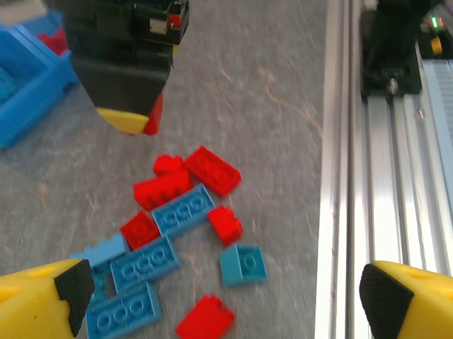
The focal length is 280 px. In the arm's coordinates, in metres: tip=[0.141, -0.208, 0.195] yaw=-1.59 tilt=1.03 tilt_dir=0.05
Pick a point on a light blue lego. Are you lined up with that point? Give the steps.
Light blue lego: pixel (243, 266)
Going straight down, the gripper lands at: (256, 319)
Offset right in the picture ≈ -0.009 m
Offset up in the picture ≈ 0.042 m
Picture right, in the arm's axes = (cos(yaw), sin(yaw)) = (cos(-1.59), sin(-1.59)) = (-0.019, -1.000)
Picture up, in the arm's axes = (-sin(yaw), cos(yaw)) = (1.000, -0.019)
Move = offset right × picture right + offset up × picture up = -0.009 × (-0.019, -1.000) + 0.042 × (1.000, -0.019) = (0.042, 0.008) m
Goal = tip + move = (0.141, -0.208) + (0.042, 0.008) = (0.183, -0.200) m
Distance to move = √(0.042² + 0.008²) = 0.043 m
Lined up (within 0.02 m)? 0.043 ≥ 0.02, so no
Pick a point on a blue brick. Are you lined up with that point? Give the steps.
Blue brick: pixel (185, 212)
Going straight down, the gripper lands at: (256, 319)
Offset right in the picture ≈ -0.070 m
Offset up in the picture ≈ 0.105 m
Picture right, in the arm's axes = (cos(yaw), sin(yaw)) = (cos(-1.59), sin(-1.59)) = (-0.019, -1.000)
Picture up, in the arm's axes = (-sin(yaw), cos(yaw)) = (1.000, -0.019)
Move = offset right × picture right + offset up × picture up = -0.070 × (-0.019, -1.000) + 0.105 × (1.000, -0.019) = (0.106, 0.068) m
Goal = tip + move = (0.141, -0.208) + (0.106, 0.068) = (0.247, -0.140) m
Distance to move = √(0.106² + 0.068²) = 0.126 m
Lined up (within 0.02 m)? 0.126 ≥ 0.02, so no
